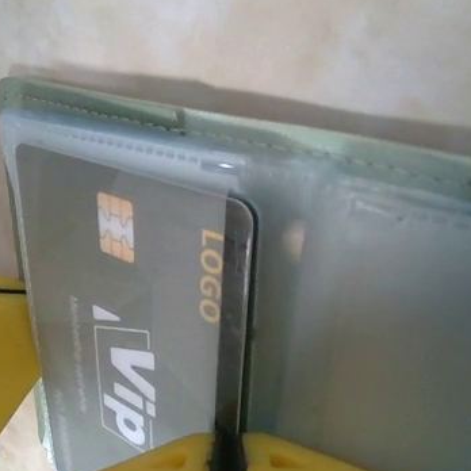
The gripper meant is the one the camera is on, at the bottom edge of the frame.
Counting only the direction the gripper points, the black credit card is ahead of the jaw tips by 1 cm.
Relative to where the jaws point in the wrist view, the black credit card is 3 cm up.
